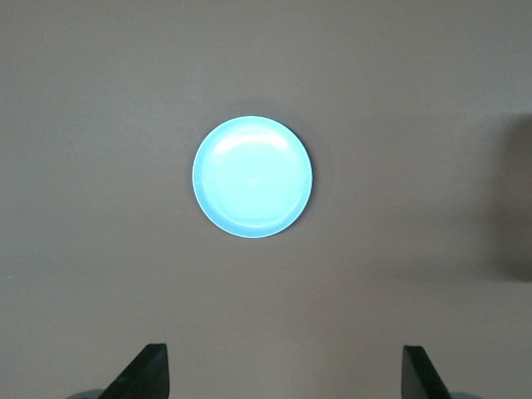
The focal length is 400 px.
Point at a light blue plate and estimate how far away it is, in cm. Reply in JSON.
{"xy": [252, 176], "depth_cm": 61.9}
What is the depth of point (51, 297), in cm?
67.5
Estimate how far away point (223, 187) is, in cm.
62.5
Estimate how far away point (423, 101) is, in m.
0.59
